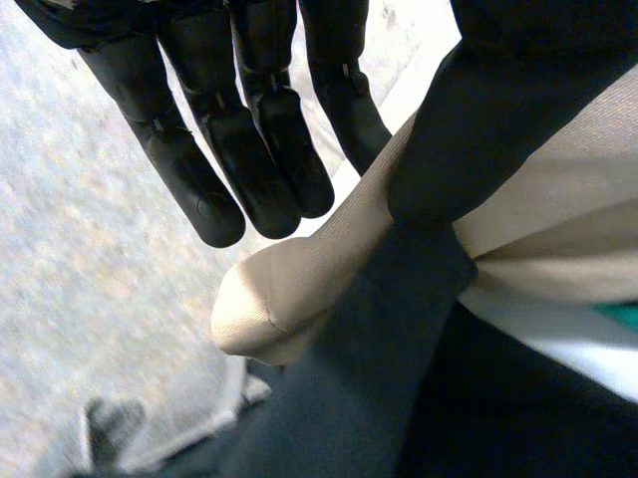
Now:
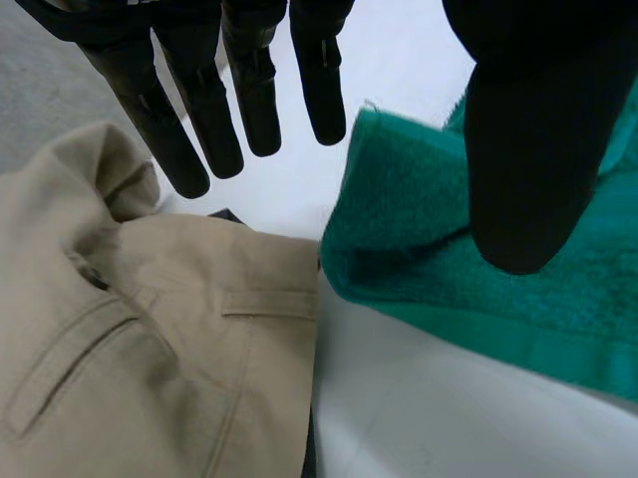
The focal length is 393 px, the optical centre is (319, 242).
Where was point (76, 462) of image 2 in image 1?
out of view
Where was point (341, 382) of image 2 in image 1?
out of view
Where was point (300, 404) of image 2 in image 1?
out of view
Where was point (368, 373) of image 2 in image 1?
out of view
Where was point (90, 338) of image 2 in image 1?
out of view
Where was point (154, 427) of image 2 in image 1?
out of view
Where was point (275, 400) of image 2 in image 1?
out of view
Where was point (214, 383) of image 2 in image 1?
out of view
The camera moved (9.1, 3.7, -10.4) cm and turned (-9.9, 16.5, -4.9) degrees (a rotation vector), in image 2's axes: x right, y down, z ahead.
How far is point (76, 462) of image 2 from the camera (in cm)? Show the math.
Match in image 1: out of view, so can't triangulate
Estimated depth ≈ 13.8 cm
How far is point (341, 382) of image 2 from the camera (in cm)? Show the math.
Match in image 1: out of view, so can't triangulate
Estimated depth ≈ 18.7 cm
